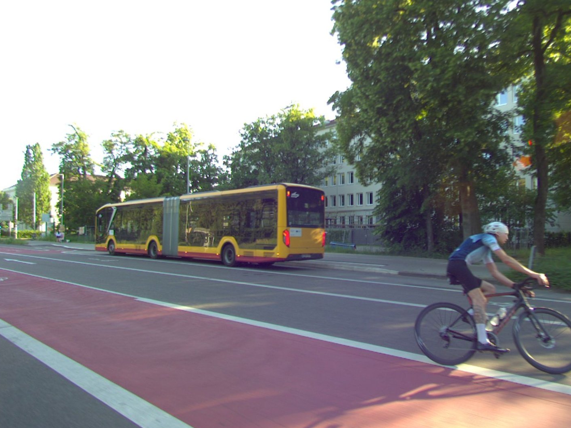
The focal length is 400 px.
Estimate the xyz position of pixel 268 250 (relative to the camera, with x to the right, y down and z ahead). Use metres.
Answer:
(-0.65, 1.36, 15.37)

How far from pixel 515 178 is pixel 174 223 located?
708 inches

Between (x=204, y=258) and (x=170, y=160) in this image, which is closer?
(x=204, y=258)

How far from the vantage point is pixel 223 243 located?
17333 mm

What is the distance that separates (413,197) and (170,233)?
506 inches

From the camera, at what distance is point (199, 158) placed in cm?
7236

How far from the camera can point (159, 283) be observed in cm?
1125

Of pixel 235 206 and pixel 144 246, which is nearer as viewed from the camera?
pixel 235 206

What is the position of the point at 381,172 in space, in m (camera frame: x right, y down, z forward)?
(5.49, -2.30, 22.75)

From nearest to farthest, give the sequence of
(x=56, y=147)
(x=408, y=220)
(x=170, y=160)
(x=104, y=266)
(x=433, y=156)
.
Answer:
(x=433, y=156) → (x=104, y=266) → (x=408, y=220) → (x=170, y=160) → (x=56, y=147)

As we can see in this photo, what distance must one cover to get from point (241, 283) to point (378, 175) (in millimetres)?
17042

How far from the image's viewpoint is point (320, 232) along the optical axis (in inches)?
637

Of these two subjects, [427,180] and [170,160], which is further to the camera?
[170,160]

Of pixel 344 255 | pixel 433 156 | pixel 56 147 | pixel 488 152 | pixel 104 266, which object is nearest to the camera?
pixel 488 152

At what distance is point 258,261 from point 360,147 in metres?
11.8

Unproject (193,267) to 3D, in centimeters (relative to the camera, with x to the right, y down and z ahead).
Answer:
(-394, 224, 1729)

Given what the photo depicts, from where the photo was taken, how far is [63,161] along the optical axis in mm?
63173

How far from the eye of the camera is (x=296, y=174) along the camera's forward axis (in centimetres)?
4890

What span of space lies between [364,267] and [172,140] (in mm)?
59338

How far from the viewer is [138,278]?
13059 millimetres

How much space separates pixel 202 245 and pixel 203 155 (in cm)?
5421

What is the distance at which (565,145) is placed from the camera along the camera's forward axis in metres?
24.0

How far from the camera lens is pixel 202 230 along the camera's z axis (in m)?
22.4
